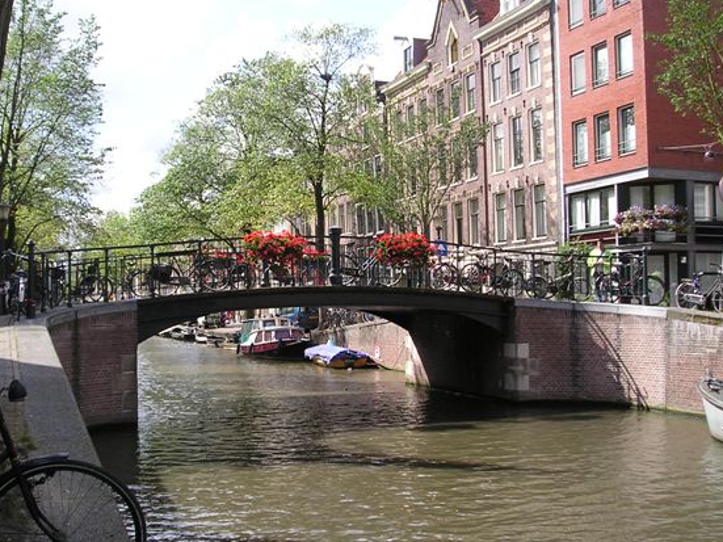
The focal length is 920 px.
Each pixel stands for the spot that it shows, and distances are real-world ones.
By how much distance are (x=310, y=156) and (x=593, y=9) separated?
1152 centimetres

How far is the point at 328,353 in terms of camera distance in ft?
121

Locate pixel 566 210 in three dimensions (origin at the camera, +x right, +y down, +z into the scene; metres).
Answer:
(7.35, -2.17, 33.06)

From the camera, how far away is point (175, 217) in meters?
45.5

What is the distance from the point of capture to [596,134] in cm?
3166

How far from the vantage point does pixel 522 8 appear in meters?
35.0

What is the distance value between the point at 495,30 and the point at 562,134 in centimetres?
659

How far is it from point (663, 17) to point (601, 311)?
1198 centimetres

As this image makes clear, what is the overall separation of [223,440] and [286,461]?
8.90 feet

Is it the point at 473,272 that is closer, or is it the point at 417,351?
the point at 473,272

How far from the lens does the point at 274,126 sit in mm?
35498

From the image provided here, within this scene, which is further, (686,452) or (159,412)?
(159,412)

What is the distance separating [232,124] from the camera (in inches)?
1749

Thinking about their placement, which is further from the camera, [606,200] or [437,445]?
[606,200]

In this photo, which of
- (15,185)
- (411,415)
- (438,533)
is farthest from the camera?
(15,185)

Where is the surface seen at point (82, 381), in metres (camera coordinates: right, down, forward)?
(-5.54, 2.18, 18.18)

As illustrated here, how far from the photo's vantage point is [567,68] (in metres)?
33.0

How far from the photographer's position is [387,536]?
1084 cm

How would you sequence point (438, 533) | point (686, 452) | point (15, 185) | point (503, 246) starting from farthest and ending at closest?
1. point (503, 246)
2. point (15, 185)
3. point (686, 452)
4. point (438, 533)

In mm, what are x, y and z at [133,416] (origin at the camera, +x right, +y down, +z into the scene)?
(-4760, 3036, 19148)

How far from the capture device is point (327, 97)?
35.6m

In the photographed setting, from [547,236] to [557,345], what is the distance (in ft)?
36.1

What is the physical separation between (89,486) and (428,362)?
24747 millimetres
